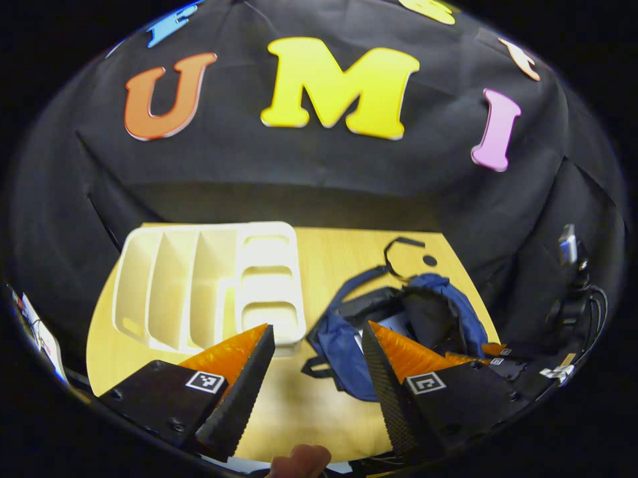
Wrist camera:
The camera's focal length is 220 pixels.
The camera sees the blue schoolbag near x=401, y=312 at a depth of 16.2 inches.
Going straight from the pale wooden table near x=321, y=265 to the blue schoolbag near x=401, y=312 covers 9.6 inches.
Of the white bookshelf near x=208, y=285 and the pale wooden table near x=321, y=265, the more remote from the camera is the pale wooden table.
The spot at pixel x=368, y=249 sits 24.1 inches from the camera.
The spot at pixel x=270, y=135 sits 16.2 inches from the camera.
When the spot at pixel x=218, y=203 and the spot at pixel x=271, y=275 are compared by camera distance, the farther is the spot at pixel x=218, y=203.
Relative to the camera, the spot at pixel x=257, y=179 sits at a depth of 19.4 inches.
